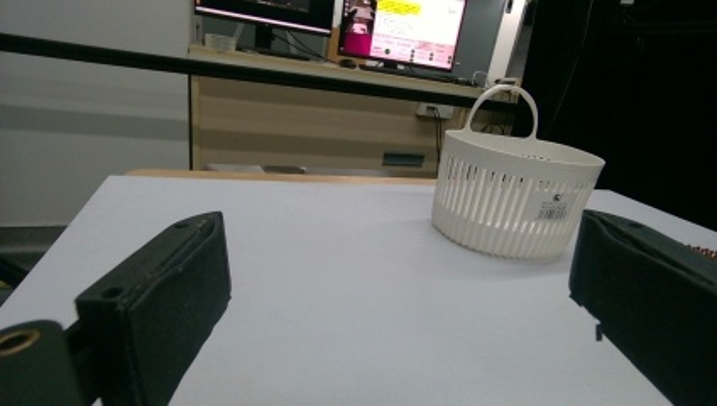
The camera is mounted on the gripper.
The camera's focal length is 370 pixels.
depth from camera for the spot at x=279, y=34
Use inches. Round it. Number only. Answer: 73
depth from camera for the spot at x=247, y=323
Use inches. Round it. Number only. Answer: 9
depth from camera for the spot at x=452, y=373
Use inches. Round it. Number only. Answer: 8
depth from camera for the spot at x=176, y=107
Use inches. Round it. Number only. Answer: 51
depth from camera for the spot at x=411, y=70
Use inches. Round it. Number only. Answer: 74
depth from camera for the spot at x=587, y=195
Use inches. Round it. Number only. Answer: 14
